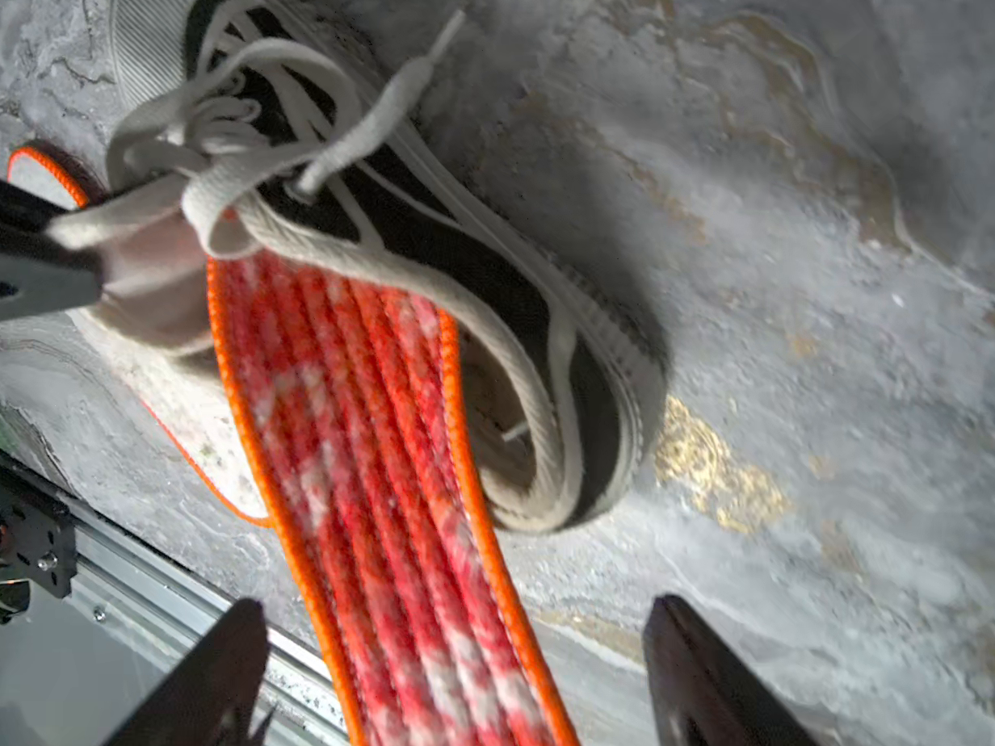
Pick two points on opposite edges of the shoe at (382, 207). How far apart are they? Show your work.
Actual size ≈ 24.9 cm
Opposite edges: (111, 32), (664, 390)
Size in pixels = √((664 − 111)² + (390 − 32)²) = 659 px
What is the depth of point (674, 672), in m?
0.08
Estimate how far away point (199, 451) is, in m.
0.29
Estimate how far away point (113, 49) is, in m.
0.22
